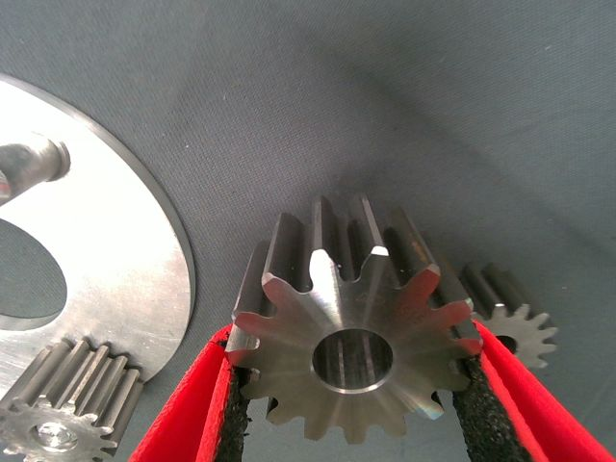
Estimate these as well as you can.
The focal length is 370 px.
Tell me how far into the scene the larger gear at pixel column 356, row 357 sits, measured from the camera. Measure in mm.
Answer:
The larger gear at pixel column 356, row 357 sits about 80 mm away.
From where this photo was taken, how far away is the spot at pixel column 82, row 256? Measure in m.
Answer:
0.122 m, roughly.
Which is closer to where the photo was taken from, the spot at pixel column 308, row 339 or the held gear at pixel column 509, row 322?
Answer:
That's the spot at pixel column 308, row 339.
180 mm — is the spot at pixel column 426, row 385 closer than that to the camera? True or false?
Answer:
True
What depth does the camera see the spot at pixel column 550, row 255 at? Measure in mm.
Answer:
It's roughly 140 mm from the lens.
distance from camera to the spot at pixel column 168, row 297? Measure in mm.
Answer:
I'd estimate 132 mm.
